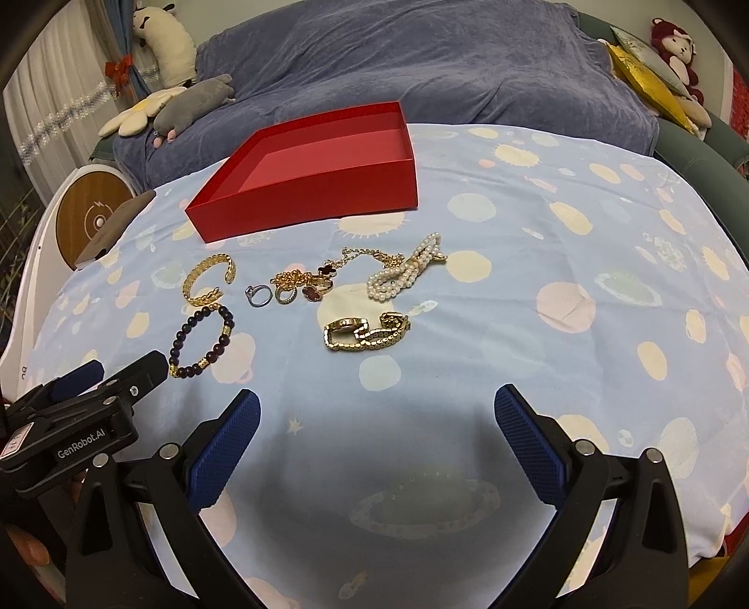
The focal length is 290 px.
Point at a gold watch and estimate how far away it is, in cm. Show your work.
Location: (368, 333)
Edges: (324, 339), (410, 326)
Apparent span = √((410 - 324)² + (339 - 326)²) = 87 px
Actual span ≈ 5.4 cm
Depth = focal length × actual span / apparent span = 290 × 5.4 / 87 = 18.0 cm
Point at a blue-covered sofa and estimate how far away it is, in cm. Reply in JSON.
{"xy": [422, 70], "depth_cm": 75.5}
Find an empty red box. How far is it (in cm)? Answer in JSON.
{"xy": [323, 187], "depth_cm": 23.7}
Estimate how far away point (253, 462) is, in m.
0.14
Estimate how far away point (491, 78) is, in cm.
67.3
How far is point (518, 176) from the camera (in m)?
0.28
